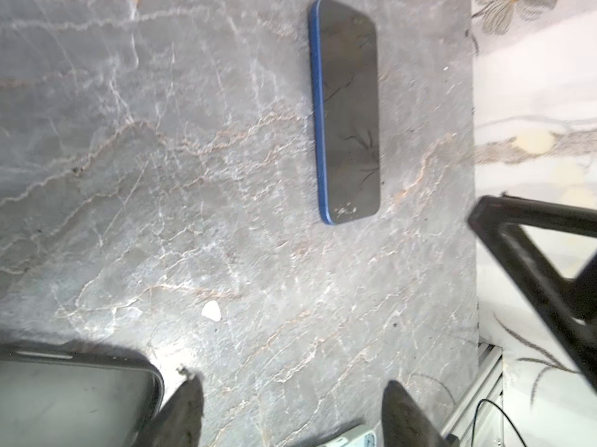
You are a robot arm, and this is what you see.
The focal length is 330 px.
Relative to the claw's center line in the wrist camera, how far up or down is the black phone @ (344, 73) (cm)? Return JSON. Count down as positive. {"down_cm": -6.1}
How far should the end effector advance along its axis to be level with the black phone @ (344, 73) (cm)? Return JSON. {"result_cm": 19.0}
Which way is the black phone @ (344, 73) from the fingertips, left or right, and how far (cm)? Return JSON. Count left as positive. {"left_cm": -4.3}
